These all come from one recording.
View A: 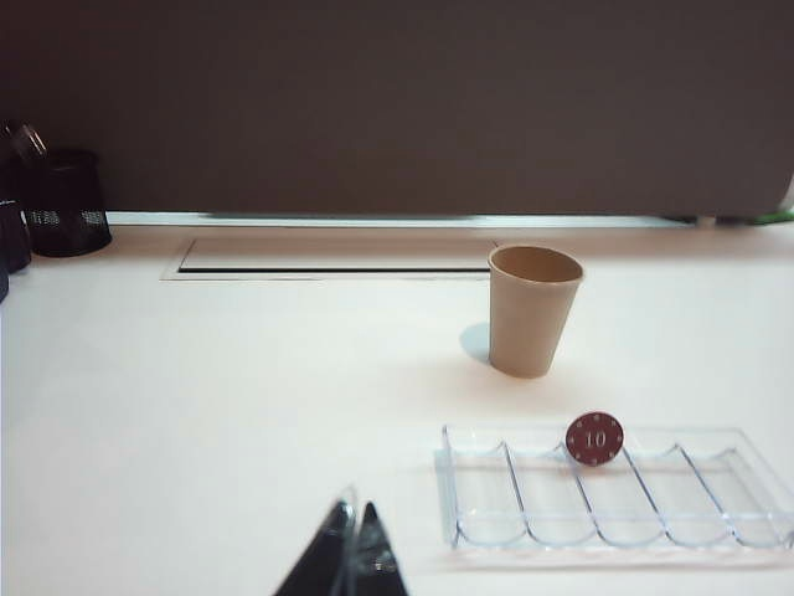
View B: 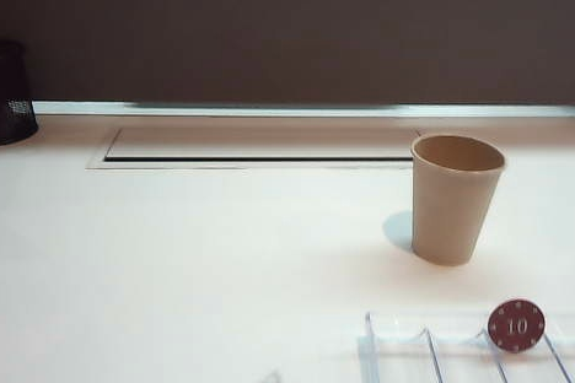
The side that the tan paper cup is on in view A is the right.
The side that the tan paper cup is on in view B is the right.
